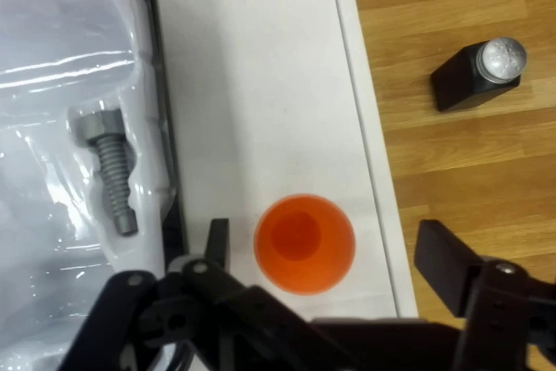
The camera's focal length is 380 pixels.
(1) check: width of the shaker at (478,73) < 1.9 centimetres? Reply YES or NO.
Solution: NO
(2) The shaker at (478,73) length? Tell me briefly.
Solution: Around 6.9 centimetres, longest side.
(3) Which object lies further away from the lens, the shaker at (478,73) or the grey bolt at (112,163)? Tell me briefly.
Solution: It would be the shaker.
